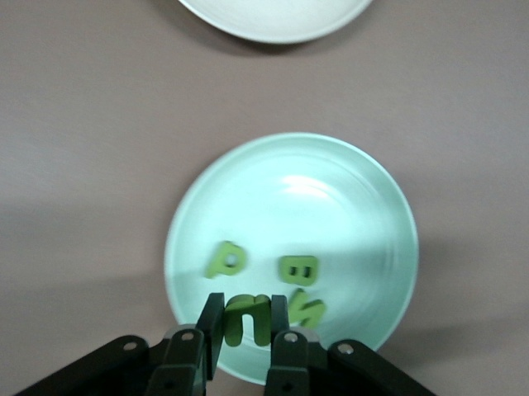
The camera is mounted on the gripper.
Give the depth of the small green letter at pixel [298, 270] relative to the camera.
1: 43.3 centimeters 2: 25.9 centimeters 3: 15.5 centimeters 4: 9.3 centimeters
2: 25.9 centimeters
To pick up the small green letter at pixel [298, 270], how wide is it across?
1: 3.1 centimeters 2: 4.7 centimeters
1: 3.1 centimeters
